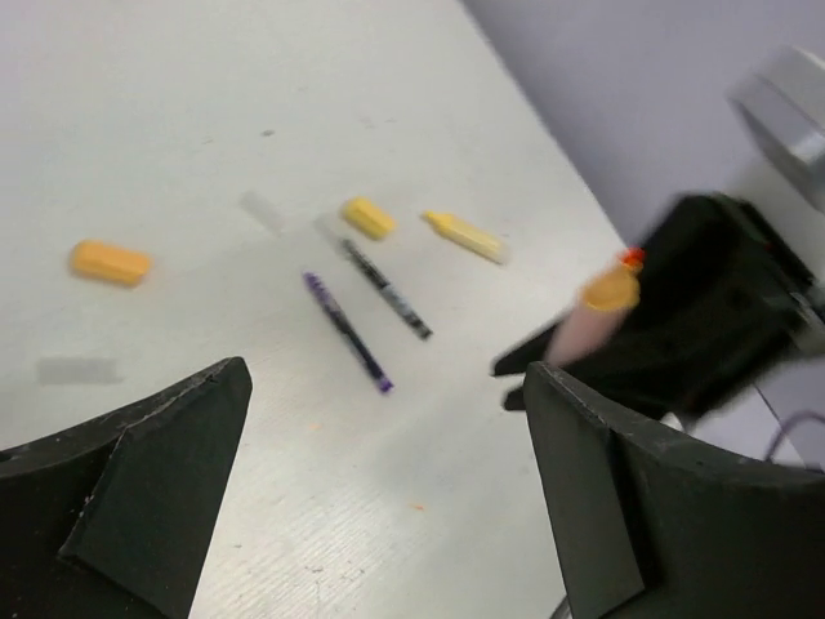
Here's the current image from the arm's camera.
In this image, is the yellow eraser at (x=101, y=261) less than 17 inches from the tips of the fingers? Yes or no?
Yes
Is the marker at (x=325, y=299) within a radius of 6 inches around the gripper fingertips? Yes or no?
No
